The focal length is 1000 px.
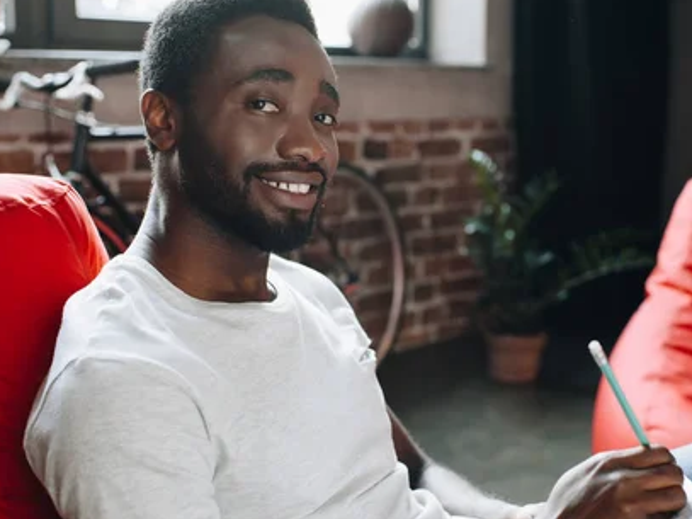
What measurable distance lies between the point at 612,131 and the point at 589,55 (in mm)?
327

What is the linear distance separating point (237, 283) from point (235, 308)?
0.21 ft

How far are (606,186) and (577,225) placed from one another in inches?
7.4

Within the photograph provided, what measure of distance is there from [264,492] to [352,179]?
2380 millimetres

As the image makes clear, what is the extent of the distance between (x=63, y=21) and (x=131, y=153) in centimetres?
42

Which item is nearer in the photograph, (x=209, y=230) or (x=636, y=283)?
(x=209, y=230)

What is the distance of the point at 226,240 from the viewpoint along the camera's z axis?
1.07 metres

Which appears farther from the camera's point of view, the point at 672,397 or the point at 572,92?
the point at 572,92

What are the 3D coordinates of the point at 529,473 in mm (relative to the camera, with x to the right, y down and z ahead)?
(468, 546, 2552)

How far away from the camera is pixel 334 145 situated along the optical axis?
1.11 meters

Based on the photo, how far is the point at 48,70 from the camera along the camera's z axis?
2.50 meters

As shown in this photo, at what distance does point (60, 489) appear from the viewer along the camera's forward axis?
2.81ft

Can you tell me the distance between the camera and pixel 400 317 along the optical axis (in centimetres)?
340

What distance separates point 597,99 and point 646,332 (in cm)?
189

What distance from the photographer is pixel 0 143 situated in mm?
2451

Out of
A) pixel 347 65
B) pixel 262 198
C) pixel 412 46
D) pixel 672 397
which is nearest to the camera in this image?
pixel 262 198

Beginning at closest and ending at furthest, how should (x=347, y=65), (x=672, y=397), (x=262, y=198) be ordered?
(x=262, y=198) → (x=672, y=397) → (x=347, y=65)

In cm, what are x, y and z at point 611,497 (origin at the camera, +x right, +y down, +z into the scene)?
(25, 22, 92)

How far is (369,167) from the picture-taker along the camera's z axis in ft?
11.0

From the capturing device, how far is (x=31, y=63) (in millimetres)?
2448

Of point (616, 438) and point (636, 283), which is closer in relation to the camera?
point (616, 438)

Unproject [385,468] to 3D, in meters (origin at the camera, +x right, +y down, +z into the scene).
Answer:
(0.04, 0.23, 1.08)

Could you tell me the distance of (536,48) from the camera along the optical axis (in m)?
3.73
